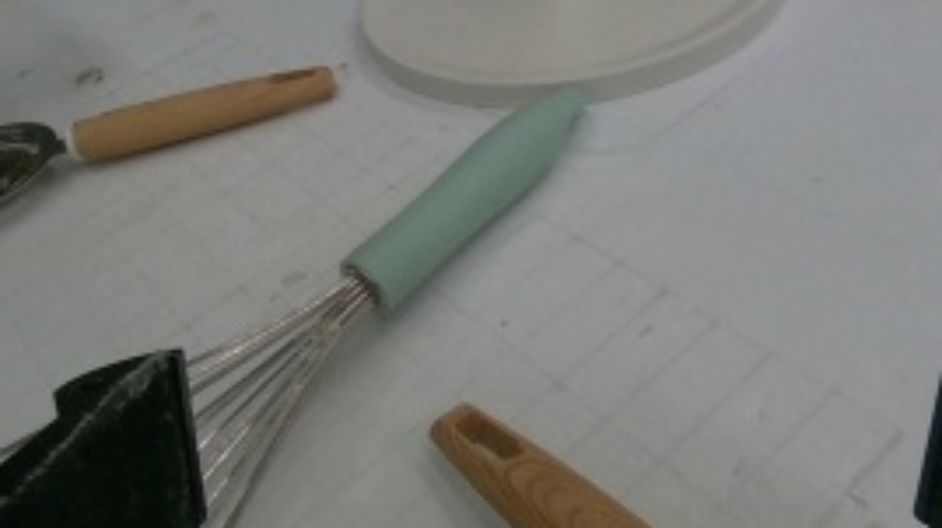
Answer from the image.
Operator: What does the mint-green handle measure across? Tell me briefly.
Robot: I'd put it at 0.9 inches.
